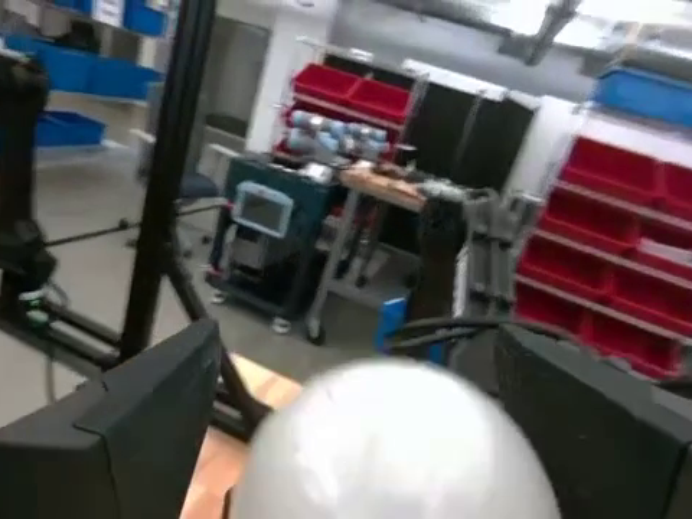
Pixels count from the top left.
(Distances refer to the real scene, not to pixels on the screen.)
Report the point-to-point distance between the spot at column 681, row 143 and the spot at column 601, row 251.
2.6 feet
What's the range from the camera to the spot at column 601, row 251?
9.6 feet
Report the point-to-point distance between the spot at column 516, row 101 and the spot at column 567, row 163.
3.0 feet
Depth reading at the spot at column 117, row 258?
9.2 feet
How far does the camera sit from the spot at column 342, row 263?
9.0 feet
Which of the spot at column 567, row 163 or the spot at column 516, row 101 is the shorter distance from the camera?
the spot at column 567, row 163
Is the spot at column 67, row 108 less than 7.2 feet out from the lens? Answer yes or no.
no
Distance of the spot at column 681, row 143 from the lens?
9.5 feet
